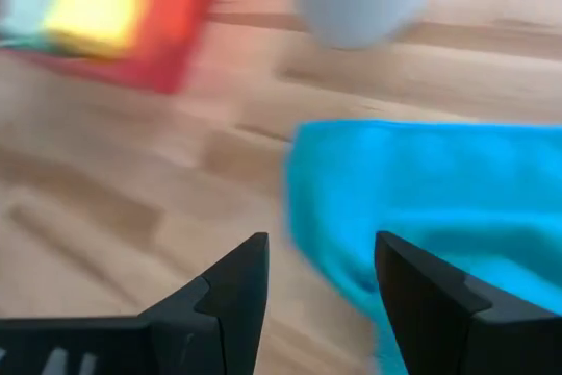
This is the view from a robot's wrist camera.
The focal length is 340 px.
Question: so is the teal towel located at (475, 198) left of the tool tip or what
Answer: No.

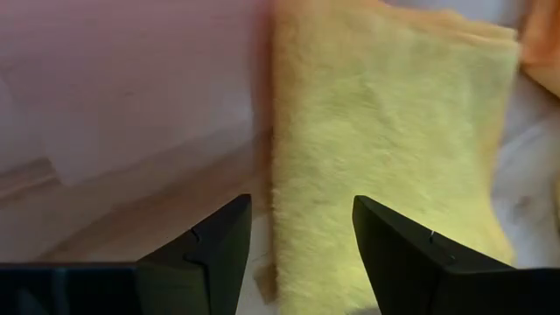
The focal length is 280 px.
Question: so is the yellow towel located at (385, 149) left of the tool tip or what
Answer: No.

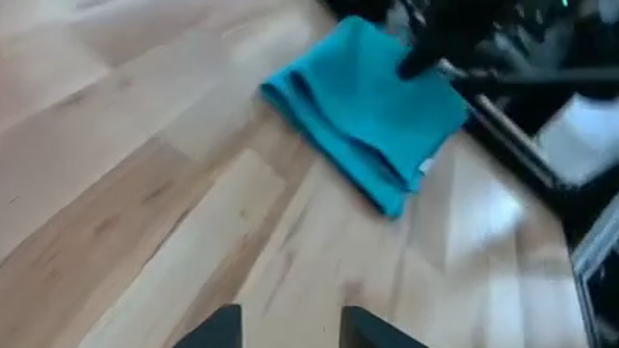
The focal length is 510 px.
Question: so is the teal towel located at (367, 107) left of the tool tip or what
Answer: No.

